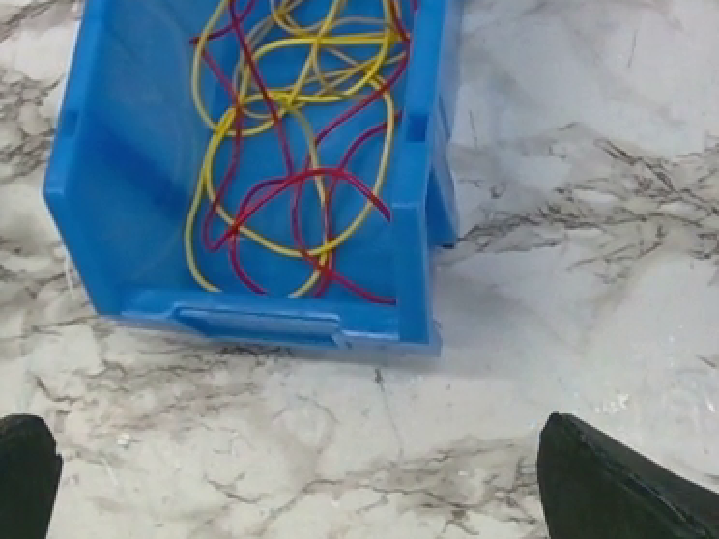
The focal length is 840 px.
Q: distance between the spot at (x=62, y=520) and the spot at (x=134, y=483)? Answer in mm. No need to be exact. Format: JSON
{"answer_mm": 43}
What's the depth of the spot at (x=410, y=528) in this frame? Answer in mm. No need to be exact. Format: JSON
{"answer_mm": 370}
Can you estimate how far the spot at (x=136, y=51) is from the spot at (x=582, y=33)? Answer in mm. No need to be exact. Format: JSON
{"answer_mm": 213}
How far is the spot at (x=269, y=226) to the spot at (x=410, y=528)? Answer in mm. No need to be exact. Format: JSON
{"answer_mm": 162}
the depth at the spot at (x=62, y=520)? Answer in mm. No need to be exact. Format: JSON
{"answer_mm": 406}
